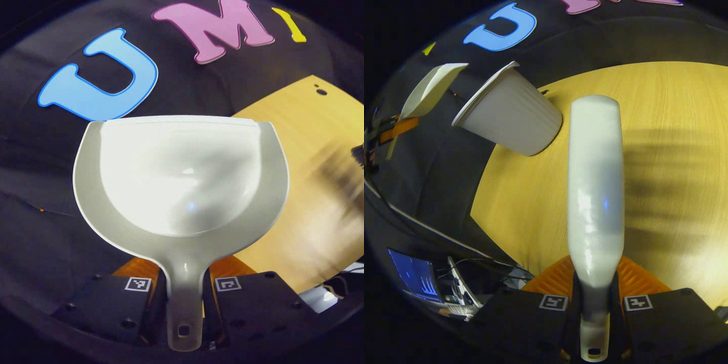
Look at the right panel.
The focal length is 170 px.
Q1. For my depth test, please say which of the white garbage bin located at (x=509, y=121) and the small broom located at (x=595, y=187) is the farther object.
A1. The white garbage bin is further.

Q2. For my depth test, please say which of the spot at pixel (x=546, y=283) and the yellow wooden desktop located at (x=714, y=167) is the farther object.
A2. The yellow wooden desktop located at (x=714, y=167) is further.

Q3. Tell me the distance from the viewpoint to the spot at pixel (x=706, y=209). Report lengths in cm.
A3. That's 14.0 centimetres.

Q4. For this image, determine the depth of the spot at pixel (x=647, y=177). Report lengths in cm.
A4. I'd estimate 22.2 centimetres.

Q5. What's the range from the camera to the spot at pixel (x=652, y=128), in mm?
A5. Roughly 235 millimetres from the viewpoint.

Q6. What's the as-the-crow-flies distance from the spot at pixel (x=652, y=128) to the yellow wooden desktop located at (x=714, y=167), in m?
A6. About 0.140 metres apart.

